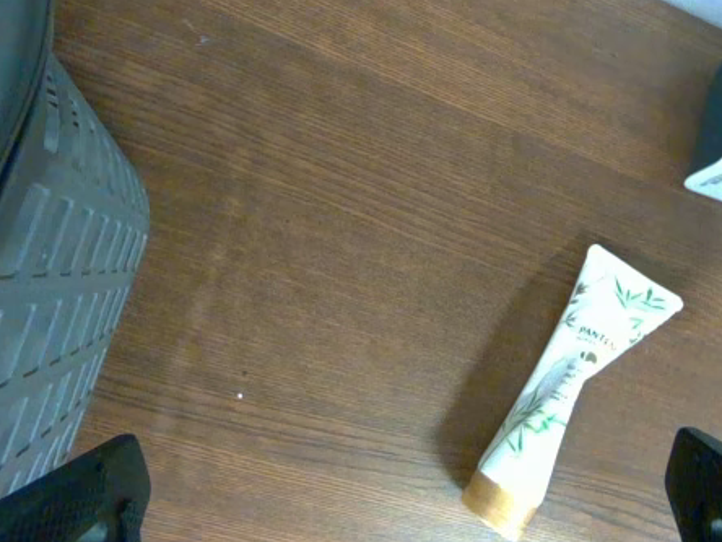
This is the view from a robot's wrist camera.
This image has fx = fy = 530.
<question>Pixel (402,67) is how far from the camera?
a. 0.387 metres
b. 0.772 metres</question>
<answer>a</answer>
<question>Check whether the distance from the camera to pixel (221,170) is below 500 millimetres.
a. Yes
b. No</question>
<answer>a</answer>
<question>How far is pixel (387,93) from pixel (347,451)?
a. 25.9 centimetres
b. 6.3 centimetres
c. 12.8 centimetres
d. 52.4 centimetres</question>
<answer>a</answer>
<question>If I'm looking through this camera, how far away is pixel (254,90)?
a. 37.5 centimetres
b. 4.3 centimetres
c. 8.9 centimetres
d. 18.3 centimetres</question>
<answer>a</answer>
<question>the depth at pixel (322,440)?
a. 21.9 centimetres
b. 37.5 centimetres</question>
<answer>b</answer>
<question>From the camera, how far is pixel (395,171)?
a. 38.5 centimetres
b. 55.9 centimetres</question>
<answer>a</answer>
